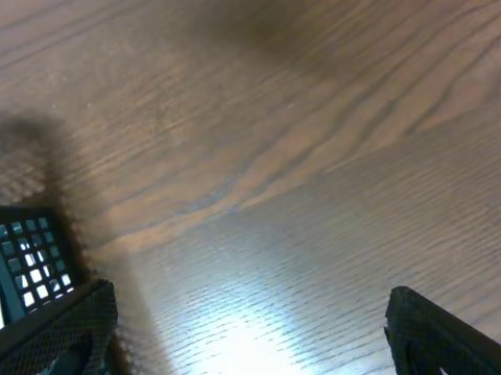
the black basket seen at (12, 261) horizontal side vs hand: Left.
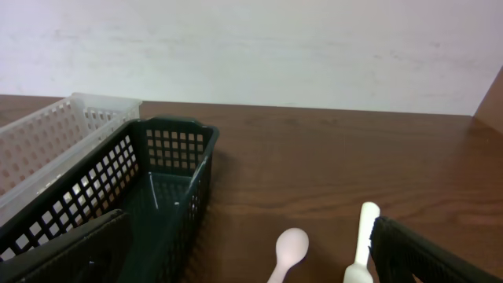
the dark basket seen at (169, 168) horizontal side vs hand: Left.
